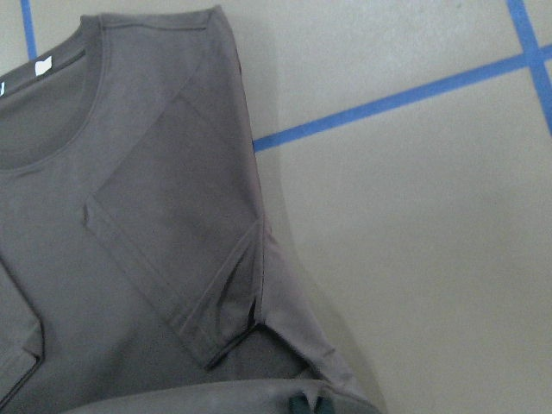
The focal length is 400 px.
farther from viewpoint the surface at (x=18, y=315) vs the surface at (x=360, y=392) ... The surface at (x=18, y=315)
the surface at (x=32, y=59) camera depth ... 37.4 cm
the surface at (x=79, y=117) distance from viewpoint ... 35.2 cm
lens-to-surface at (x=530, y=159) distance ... 26.1 cm
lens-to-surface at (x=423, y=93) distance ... 28.2 cm
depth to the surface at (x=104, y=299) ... 33.0 cm
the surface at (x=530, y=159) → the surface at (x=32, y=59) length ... 42.6 cm
